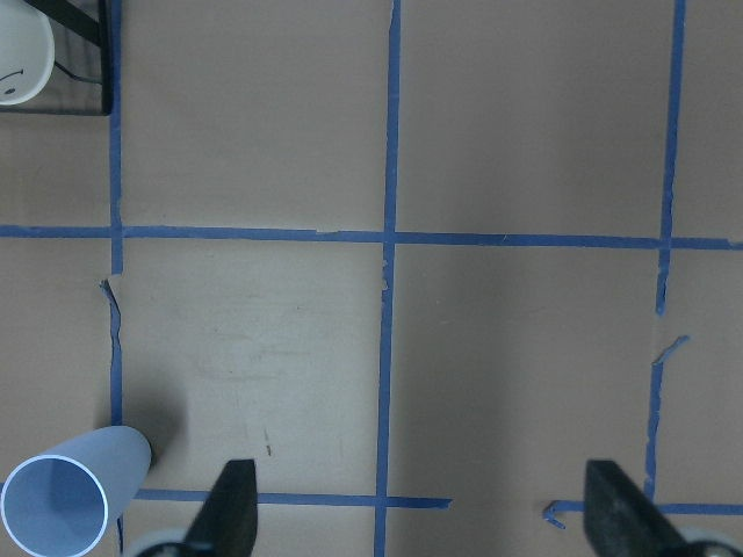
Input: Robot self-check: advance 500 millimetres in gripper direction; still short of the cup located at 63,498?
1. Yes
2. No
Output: 2.
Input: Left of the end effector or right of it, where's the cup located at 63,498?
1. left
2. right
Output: 1.
